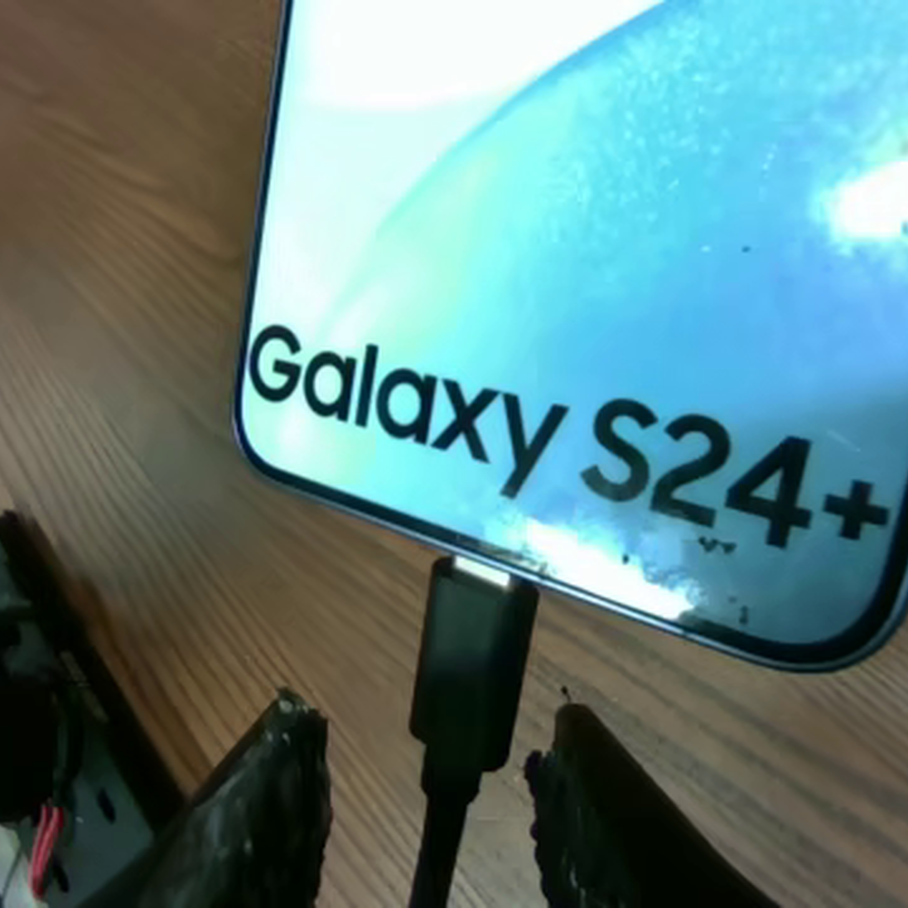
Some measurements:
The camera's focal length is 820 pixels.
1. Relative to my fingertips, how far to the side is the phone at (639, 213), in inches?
right by 0.7 inches
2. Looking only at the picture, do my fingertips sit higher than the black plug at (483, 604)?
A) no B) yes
A) no
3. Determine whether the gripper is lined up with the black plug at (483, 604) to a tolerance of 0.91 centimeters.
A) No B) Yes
A) No
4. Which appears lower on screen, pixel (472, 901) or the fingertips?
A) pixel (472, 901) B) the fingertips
A) pixel (472, 901)
